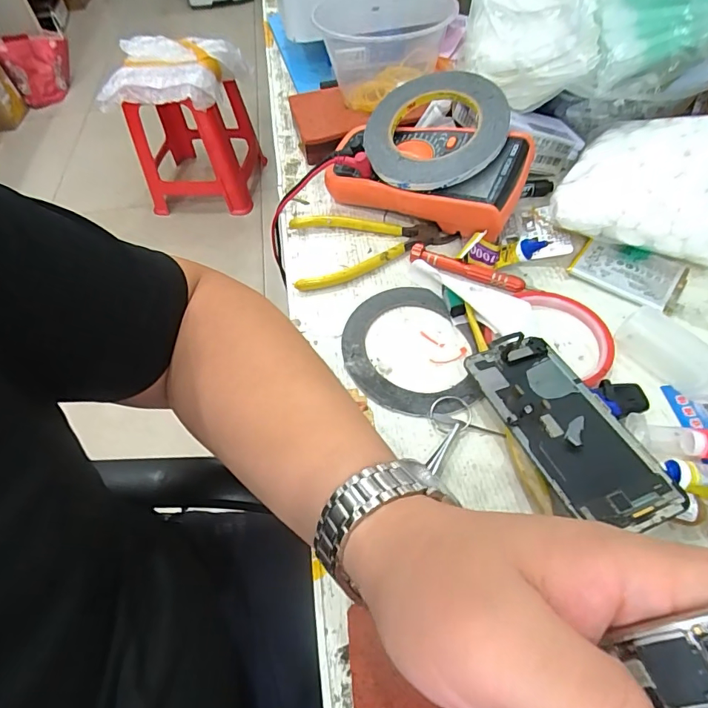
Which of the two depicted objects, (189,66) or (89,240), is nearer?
(89,240)

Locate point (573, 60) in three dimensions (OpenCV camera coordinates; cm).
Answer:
(18.5, -24.7, 38.2)

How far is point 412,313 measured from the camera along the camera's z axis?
0.376 metres

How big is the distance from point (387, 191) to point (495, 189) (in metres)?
0.095

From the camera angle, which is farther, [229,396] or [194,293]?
[194,293]

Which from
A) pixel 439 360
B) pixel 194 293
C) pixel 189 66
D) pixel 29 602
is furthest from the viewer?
pixel 189 66

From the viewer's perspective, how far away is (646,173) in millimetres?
367

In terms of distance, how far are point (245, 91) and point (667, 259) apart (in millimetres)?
1677

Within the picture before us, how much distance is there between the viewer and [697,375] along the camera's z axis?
1.013ft

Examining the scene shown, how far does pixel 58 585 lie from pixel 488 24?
504 millimetres

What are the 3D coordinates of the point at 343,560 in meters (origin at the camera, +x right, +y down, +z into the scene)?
(-0.004, 0.085, 0.190)

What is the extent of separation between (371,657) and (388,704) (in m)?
0.019

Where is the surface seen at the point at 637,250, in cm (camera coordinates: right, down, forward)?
(24.0, -8.7, 38.6)

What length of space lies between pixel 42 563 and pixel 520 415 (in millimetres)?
260

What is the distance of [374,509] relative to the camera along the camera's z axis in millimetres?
187

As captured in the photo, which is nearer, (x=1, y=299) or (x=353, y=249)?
(x=1, y=299)

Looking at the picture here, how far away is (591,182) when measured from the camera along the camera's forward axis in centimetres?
38.1

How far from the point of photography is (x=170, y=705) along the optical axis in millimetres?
266

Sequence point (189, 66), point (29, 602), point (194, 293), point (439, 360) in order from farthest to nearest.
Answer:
point (189, 66), point (439, 360), point (194, 293), point (29, 602)

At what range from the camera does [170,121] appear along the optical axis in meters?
1.798

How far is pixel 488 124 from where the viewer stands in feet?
1.266

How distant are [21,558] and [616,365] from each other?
371mm

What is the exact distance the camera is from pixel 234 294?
32.2 centimetres
